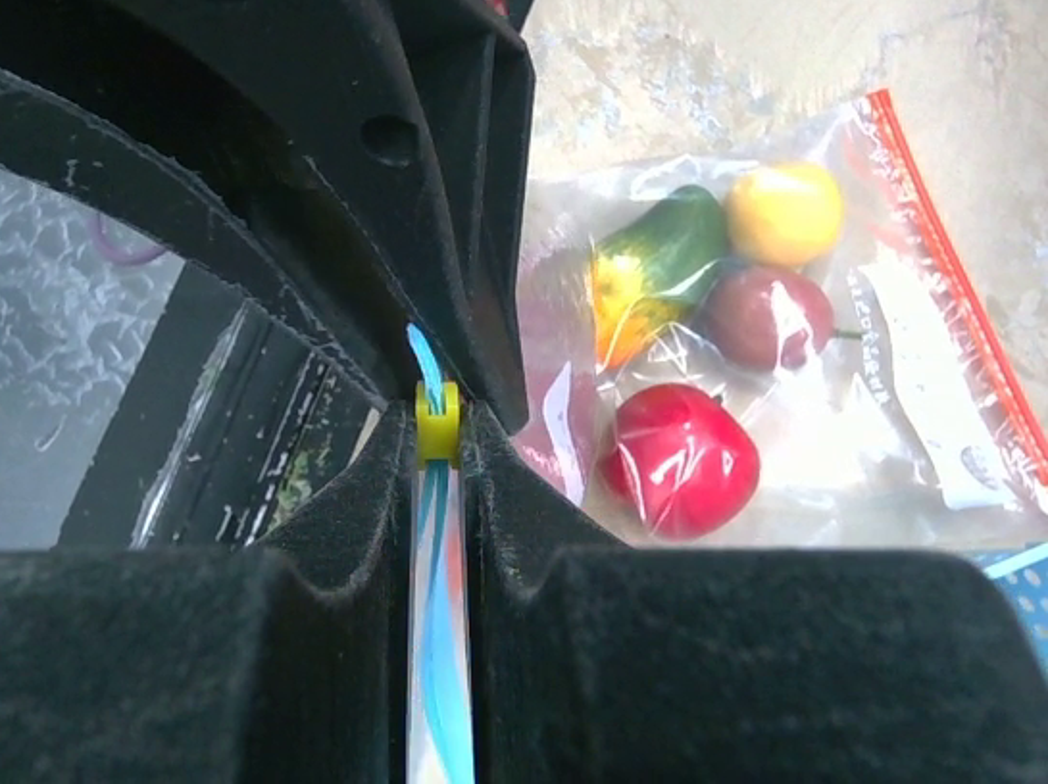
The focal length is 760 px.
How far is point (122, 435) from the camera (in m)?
0.453
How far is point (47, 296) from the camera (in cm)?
48.0
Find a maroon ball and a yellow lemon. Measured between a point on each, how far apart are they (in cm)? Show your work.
Maroon ball: at (768, 318), depth ≈ 39.8 cm
Yellow lemon: at (785, 208), depth ≈ 40.9 cm
Difference across the image ≈ 6.2 cm
Depth difference = 40.9 - 39.8 = 1.1 cm
Total distance = √(difference across the image² + depth difference²) = √(6.2² + 1.1²) = 6.3 cm
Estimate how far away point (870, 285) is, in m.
0.411
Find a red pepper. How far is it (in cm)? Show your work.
Position in the image: (683, 462)
Edges: (625, 403), (732, 516)
Size in the image = √((732 - 625)² + (516 - 403)²) = 156 px
True size ≈ 7.5 cm
Distance from the camera = focal length × true size / size in the image = 760 × 7.5 / 156 = 36.5 cm
